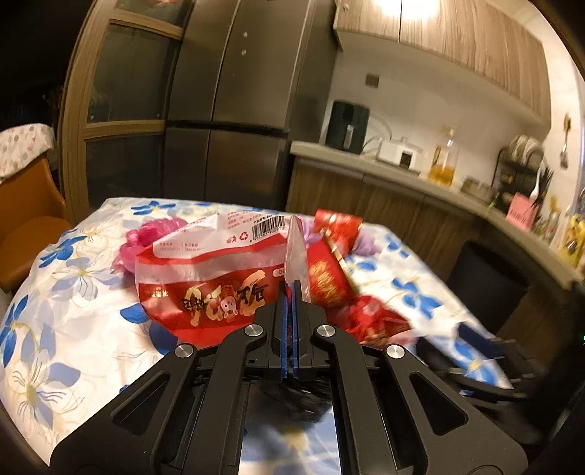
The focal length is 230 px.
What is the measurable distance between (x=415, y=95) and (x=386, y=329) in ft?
5.046

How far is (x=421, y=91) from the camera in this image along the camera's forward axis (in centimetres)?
105.7

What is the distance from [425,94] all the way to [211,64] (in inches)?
51.19

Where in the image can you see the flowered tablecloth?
(66, 322)

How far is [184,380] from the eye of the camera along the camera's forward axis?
2.08 inches

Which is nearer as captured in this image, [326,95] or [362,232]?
[362,232]

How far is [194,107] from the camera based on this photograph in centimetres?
88.4

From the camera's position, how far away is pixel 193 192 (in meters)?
1.054

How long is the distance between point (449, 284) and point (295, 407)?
47.6 centimetres

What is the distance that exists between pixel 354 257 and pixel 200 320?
31.2cm

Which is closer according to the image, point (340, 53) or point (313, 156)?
point (313, 156)

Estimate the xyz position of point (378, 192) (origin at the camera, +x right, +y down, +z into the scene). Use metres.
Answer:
(0.380, -0.172, 0.897)

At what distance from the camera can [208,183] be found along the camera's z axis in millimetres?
1005

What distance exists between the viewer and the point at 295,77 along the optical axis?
729 mm

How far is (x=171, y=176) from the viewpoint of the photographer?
3.538 feet

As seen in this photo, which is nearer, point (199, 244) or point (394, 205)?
point (199, 244)

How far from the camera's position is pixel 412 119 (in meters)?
1.153

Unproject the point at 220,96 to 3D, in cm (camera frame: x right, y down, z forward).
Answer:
(-31.1, -60.9, 82.4)
